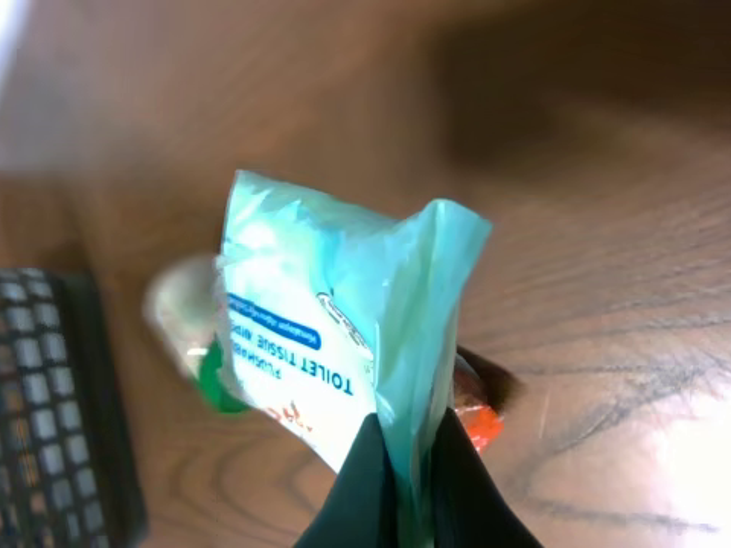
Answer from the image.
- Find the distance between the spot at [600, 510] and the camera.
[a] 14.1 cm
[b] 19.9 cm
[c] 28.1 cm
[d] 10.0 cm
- b
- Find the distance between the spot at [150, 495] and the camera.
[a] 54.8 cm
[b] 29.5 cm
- a
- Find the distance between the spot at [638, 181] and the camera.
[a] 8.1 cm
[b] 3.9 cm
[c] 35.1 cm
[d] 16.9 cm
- d
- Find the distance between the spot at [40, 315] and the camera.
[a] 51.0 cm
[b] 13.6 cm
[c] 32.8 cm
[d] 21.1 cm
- a
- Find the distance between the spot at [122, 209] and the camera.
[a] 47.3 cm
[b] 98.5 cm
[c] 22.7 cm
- a
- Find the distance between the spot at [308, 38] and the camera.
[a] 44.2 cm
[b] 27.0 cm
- b
